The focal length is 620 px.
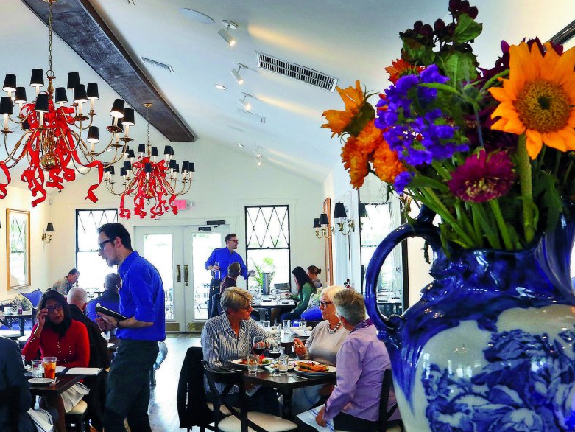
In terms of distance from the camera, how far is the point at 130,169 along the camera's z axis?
902 centimetres

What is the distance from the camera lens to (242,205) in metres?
13.3

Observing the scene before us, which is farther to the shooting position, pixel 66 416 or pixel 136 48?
pixel 136 48

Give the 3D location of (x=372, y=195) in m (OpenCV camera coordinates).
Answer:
(0.84, -0.20, 6.20)

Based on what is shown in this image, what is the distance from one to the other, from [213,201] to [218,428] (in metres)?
9.23

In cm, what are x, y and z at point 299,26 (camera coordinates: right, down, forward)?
(7, -116, 383)

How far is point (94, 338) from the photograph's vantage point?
5272 mm

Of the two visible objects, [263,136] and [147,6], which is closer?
[147,6]

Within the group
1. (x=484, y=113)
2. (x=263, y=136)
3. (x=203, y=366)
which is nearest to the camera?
(x=484, y=113)

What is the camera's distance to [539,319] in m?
0.90

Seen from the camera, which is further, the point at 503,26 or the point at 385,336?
the point at 503,26

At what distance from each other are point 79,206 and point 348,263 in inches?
280

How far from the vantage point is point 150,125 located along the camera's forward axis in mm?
11895

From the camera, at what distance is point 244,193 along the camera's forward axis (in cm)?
1329

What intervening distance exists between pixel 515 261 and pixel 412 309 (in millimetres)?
182

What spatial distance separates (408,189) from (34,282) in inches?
513

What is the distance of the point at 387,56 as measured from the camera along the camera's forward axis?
3597 mm

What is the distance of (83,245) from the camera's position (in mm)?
13597

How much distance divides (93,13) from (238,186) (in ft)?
25.7

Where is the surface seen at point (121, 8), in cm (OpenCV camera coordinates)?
(-143, -179, 527)

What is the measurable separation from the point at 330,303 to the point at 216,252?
673 centimetres

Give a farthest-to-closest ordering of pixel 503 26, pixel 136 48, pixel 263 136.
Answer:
pixel 263 136 → pixel 136 48 → pixel 503 26

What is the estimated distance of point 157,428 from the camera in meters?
5.96
